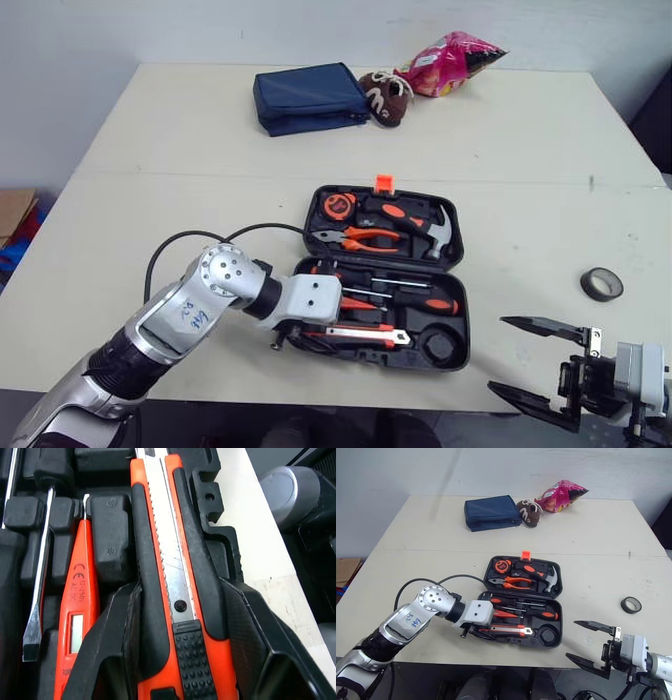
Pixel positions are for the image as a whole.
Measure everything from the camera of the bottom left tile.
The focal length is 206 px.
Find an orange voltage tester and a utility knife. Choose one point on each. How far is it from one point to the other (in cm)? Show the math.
Orange voltage tester: pixel (79, 600), depth ≈ 9.1 cm
Utility knife: pixel (178, 584), depth ≈ 9.0 cm
Difference in the image plane ≈ 4.5 cm
Depth difference = 9.1 - 9.0 = 0.1 cm
Total distance = √(difference in the image plane² + depth difference²) = √(4.5² + 0.1²) = 4.5 cm
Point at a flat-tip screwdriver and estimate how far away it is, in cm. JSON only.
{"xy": [39, 590], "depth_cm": 9.7}
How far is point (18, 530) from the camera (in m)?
0.106
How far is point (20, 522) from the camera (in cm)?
10.5
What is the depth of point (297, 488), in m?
0.276
